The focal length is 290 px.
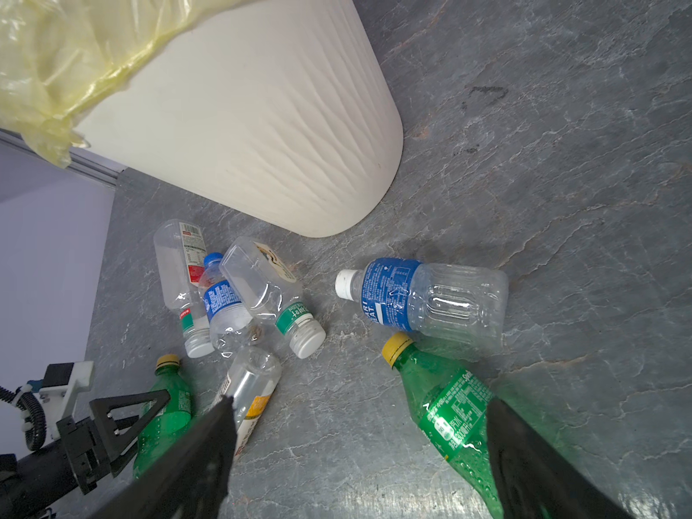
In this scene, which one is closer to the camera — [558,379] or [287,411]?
[558,379]

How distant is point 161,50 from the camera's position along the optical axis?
0.148 m

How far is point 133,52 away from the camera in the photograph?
0.144 metres

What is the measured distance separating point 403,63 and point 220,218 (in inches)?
14.88

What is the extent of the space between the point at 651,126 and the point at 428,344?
0.875ft

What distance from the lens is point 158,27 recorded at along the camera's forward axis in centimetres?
14.1

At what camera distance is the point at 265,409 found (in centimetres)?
38.1

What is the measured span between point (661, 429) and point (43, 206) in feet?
3.554

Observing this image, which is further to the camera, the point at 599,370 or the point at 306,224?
the point at 306,224

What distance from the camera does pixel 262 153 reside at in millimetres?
224

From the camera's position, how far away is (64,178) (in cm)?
75.9

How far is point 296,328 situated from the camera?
33.5 centimetres

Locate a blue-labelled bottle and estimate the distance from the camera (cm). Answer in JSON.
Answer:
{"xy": [421, 301], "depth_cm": 24.6}

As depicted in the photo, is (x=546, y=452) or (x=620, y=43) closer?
(x=546, y=452)

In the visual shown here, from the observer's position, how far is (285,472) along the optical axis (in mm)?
346

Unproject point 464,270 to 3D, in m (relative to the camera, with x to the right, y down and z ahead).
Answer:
(0.100, 0.008, 0.240)

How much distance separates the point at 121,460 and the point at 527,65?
0.665 meters

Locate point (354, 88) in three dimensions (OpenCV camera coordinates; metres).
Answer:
(0.008, -0.138, 0.246)
